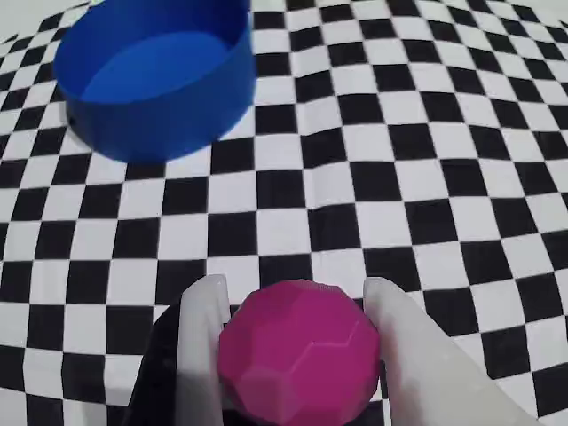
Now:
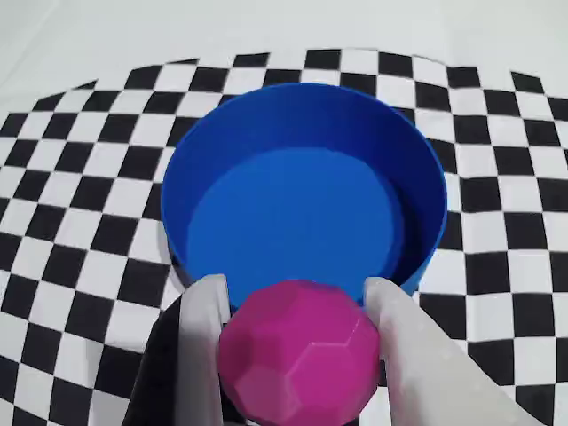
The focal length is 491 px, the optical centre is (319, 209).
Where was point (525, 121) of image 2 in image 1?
out of view
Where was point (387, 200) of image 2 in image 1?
[228, 52]
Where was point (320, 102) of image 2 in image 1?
out of view
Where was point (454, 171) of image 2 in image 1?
[285, 27]
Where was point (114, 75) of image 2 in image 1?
[31, 25]
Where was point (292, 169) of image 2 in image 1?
[156, 48]
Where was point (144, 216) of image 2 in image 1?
[51, 101]
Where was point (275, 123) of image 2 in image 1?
[141, 17]
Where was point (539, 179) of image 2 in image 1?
[361, 21]
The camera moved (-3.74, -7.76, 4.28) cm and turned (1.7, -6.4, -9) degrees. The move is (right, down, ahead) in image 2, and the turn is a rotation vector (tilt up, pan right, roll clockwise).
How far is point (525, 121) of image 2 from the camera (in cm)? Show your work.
Match in image 1: out of view, so can't triangulate
Depth by eye ≈ 23.4 cm
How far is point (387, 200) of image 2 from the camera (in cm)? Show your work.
Match in image 1: (228, 52)
Lens distortion: too large to triangulate
Depth by eye ≈ 21.0 cm
